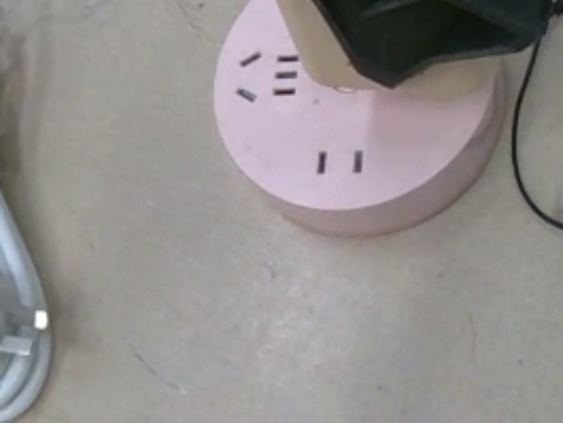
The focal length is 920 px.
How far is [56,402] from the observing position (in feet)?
1.144

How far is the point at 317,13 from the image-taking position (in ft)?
0.824

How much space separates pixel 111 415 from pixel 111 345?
1.07 inches

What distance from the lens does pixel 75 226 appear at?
372mm

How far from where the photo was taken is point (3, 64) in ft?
1.347

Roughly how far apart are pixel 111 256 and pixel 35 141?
6.7 cm

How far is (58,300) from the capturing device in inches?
14.29

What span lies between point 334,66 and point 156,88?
0.418 feet

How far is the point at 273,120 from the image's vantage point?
1.067 feet

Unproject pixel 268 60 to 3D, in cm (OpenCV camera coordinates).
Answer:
(-0.4, -5.3, 33.4)

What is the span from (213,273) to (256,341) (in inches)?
1.27

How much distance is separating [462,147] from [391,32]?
79 mm

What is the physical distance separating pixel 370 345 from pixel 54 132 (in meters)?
0.166

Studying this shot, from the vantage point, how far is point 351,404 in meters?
0.313

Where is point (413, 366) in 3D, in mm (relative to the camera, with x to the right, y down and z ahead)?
(45, 54, 310)

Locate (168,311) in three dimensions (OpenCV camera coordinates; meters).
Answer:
(-0.043, 0.039, 0.347)

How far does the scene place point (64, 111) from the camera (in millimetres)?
392

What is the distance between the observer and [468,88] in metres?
0.305
